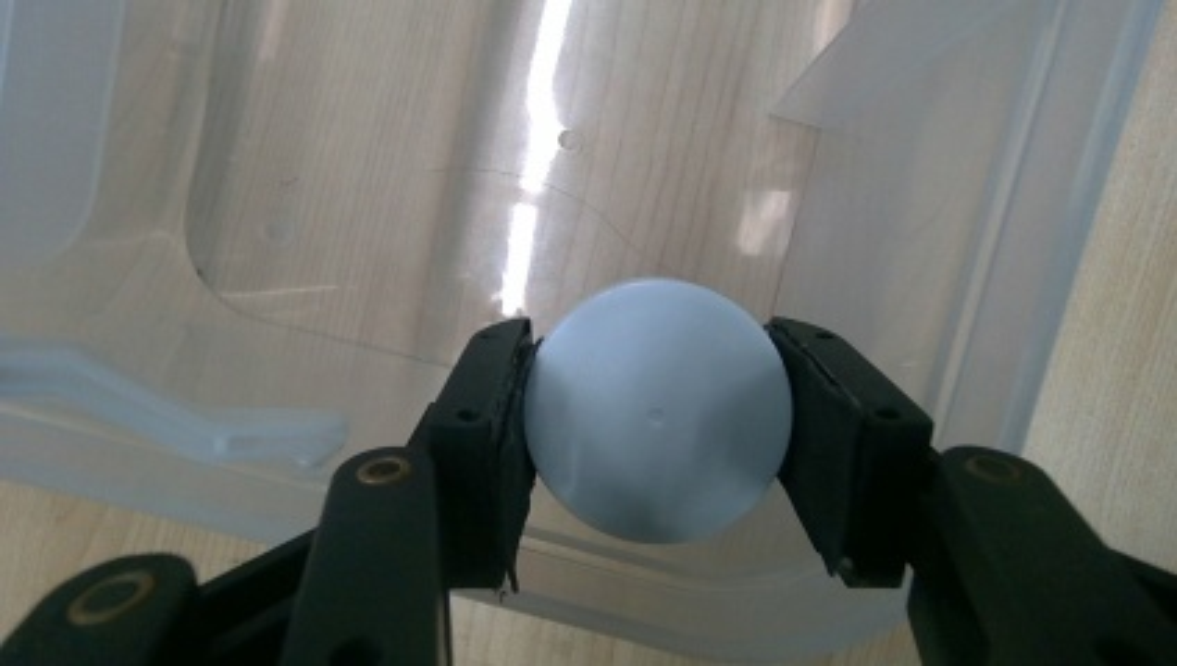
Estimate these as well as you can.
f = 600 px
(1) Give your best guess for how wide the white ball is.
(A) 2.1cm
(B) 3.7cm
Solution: B
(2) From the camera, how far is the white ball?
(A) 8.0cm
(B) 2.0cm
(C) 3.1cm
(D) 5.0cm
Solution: A
